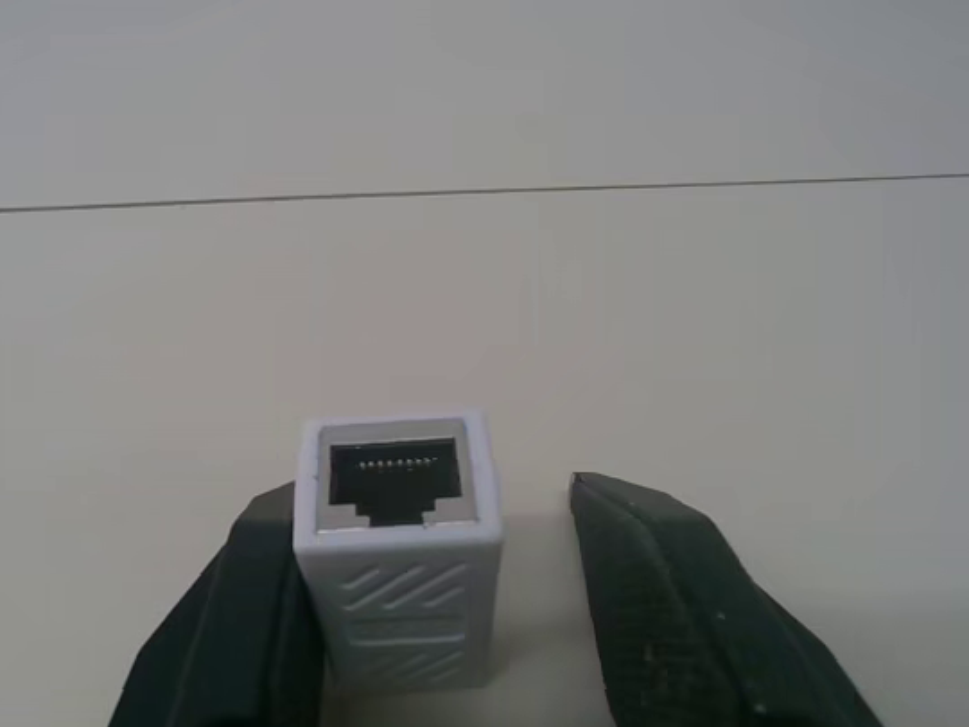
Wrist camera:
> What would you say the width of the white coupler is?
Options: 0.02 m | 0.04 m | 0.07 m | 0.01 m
0.02 m
